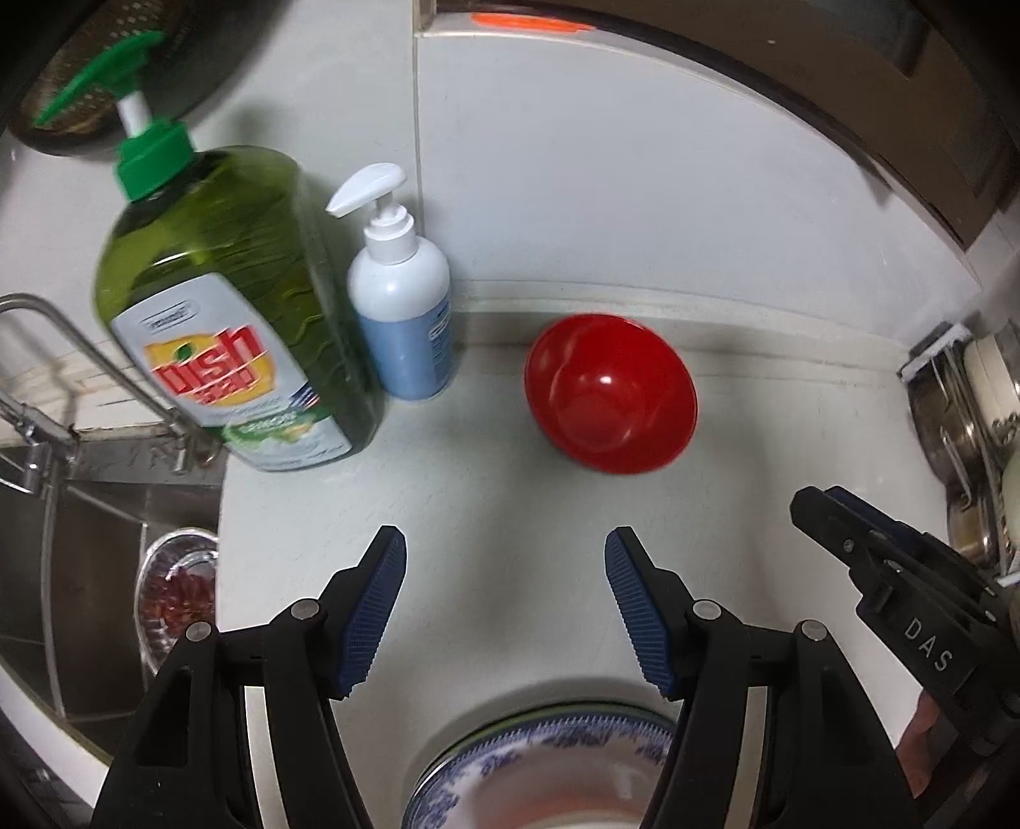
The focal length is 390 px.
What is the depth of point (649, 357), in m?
0.273
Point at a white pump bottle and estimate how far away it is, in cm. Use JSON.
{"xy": [398, 277], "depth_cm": 18.4}
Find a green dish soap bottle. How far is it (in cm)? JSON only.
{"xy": [217, 289], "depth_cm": 10.5}
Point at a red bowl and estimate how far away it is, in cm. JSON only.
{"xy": [611, 393], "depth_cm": 29.4}
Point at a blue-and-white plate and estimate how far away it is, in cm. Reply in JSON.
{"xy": [575, 764], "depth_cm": 18.5}
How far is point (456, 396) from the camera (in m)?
0.304
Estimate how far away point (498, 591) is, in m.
0.248
